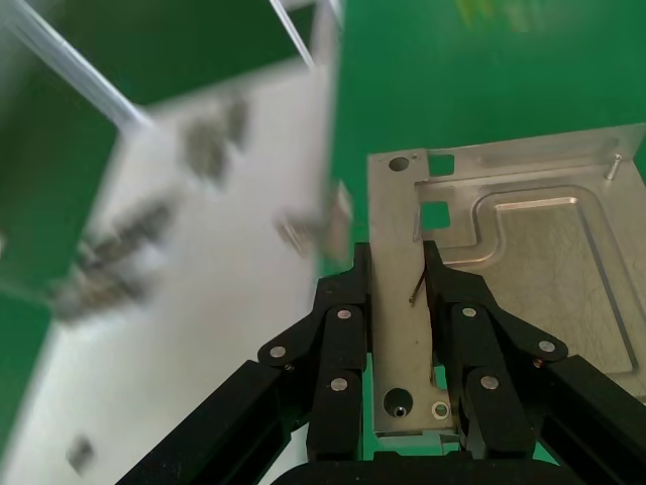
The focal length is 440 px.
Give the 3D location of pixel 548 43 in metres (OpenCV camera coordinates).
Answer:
(0.202, -0.178, 0.375)

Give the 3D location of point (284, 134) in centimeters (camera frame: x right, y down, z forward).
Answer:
(-5.3, -15.2, 63.3)

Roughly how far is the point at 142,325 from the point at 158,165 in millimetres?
267

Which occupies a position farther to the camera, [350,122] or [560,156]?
[350,122]

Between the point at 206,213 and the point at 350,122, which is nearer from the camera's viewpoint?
the point at 350,122

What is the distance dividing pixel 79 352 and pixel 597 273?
63.6 cm

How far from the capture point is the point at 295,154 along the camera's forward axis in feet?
1.988

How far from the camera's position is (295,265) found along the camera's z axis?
52.0 centimetres

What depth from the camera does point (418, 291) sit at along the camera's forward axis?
14.3 cm

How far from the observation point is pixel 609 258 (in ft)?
0.517

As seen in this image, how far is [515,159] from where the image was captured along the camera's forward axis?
179mm

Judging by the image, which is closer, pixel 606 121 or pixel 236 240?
pixel 606 121

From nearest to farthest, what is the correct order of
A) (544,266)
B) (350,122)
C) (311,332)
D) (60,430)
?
(311,332)
(544,266)
(350,122)
(60,430)

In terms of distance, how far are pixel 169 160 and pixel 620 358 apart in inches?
27.12

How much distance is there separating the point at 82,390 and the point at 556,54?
65.2cm

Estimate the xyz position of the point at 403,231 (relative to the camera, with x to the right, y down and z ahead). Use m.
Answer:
(0.029, -0.004, 0.157)

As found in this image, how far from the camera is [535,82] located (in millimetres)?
362

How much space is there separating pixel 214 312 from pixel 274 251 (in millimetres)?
102

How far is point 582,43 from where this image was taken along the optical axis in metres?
0.360

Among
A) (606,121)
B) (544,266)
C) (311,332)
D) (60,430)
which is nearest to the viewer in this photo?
(311,332)

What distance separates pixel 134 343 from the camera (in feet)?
1.880

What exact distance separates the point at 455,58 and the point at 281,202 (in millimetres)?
273

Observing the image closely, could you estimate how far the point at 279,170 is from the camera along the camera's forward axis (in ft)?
1.975
